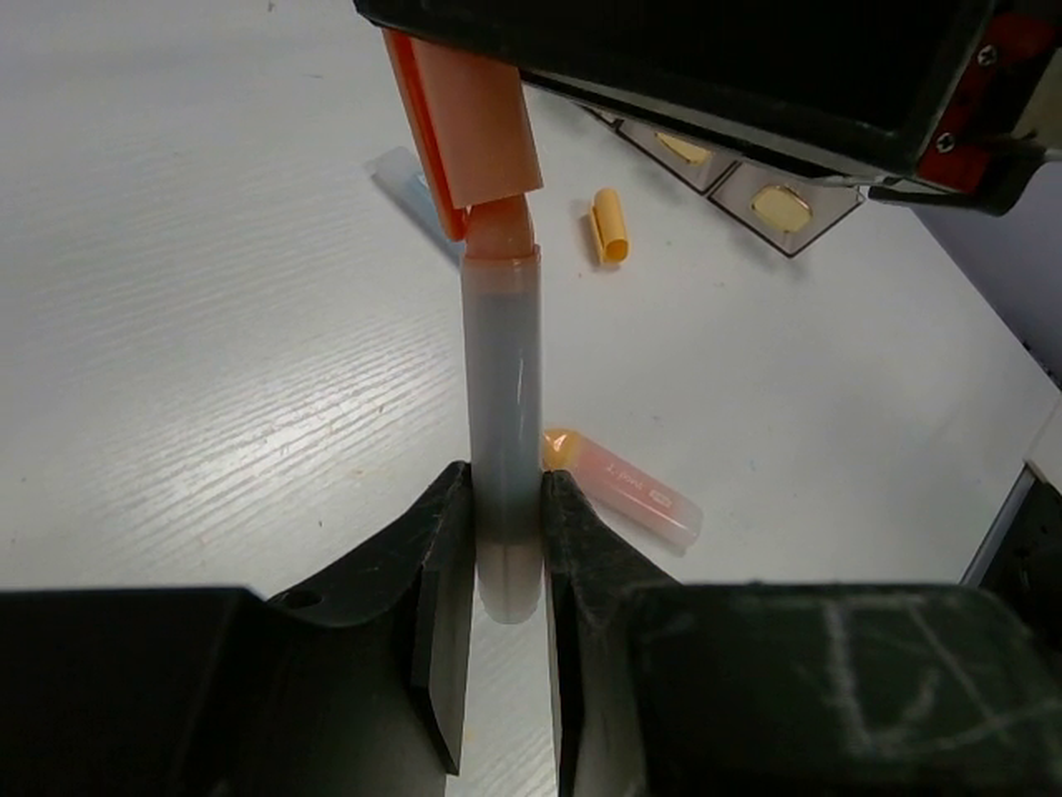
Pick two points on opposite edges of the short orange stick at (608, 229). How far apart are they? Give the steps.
Actual span ~ 4.5 cm
Edge pixels: (601, 190), (615, 265)
Apparent span = sqrt((615 - 601)**2 + (265 - 190)**2) = 76 px
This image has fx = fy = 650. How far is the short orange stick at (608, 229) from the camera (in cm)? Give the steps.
Depth = focal length * actual span / apparent span = 650 * 4.5 / 76 = 38.5 cm
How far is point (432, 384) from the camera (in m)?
0.302
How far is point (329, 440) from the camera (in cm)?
27.0
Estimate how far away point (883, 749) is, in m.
0.030
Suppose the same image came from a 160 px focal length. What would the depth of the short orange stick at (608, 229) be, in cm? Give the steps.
Depth = focal length * actual span / apparent span = 160 * 4.5 / 76 = 9.5 cm
